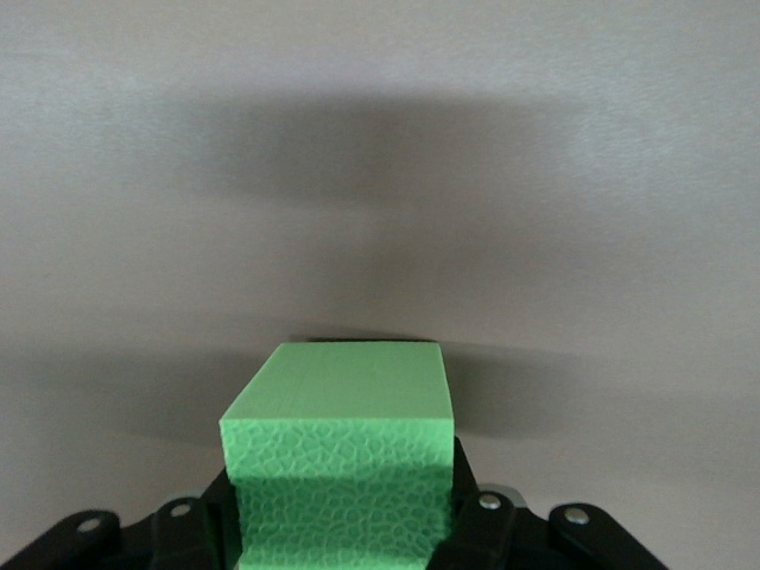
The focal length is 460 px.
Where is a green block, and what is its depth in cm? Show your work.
Location: (339, 432)
Opposite edges: (225, 456), (451, 456)
Apparent size = 451 − 225 = 226 px
Physical size ≈ 6.0 cm
Distance = focal length × physical size ÷ apparent size = 460 × 6.0 ÷ 226 = 12.2 cm
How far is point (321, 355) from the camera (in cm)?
16.7
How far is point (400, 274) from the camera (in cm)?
17.4
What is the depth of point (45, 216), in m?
0.193
